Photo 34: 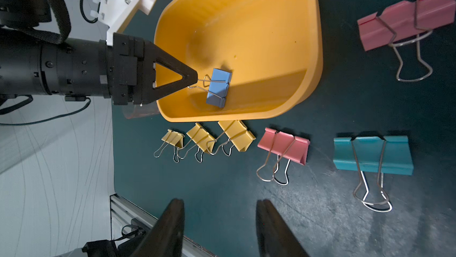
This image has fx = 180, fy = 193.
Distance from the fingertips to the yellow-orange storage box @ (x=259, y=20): 21.9 cm.
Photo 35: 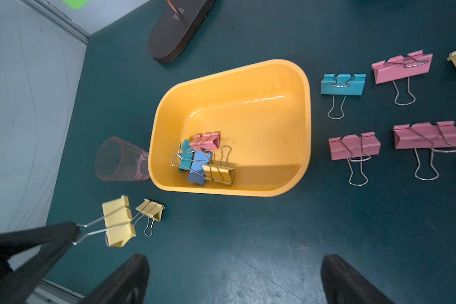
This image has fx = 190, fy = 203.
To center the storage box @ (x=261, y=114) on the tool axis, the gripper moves 4.8 cm to the right and 1.6 cm up.
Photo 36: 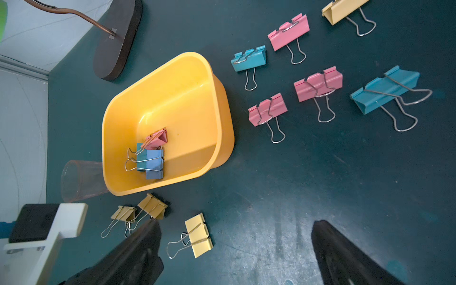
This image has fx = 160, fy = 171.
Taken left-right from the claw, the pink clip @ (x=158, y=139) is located 14.0 cm to the left.
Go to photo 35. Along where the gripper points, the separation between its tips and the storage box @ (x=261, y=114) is 24.1 cm.
